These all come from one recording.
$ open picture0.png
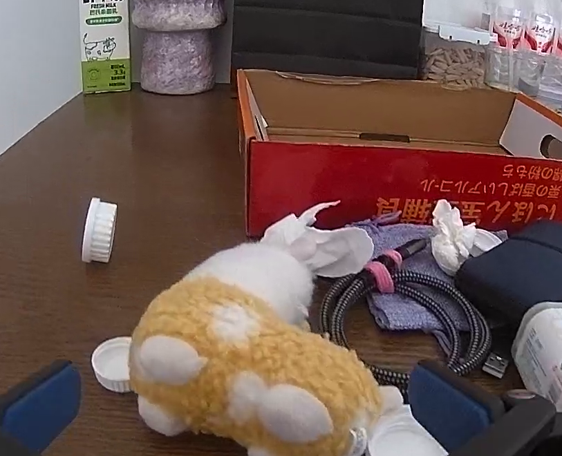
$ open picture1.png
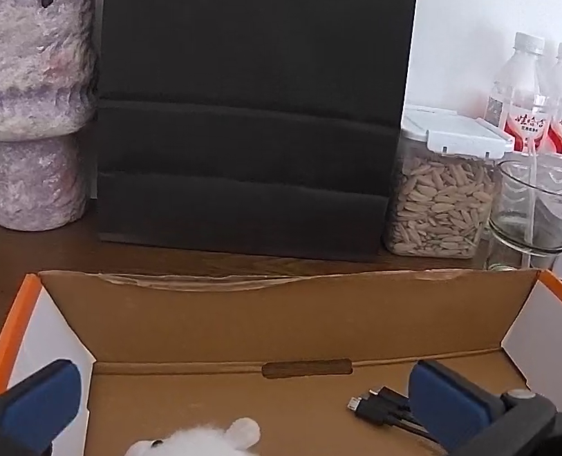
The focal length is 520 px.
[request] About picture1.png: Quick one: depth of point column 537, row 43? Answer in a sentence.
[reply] From the lens, point column 537, row 43 is about 46.4 cm away.
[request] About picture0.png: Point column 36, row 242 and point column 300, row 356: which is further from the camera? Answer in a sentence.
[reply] In terms of distance to the camera, between point column 36, row 242 and point column 300, row 356 the larger belongs to point column 36, row 242.
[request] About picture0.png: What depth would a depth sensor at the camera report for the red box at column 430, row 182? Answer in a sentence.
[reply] The camera sees the red box at column 430, row 182 at a depth of 33.5 cm.
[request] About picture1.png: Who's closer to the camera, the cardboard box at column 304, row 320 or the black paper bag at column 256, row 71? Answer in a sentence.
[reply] Checking the cardboard box at column 304, row 320 against the black paper bag at column 256, row 71, the one with less depth is the cardboard box.
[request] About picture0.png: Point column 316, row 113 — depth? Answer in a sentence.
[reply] The range from the camera to point column 316, row 113 is 53.7 cm.
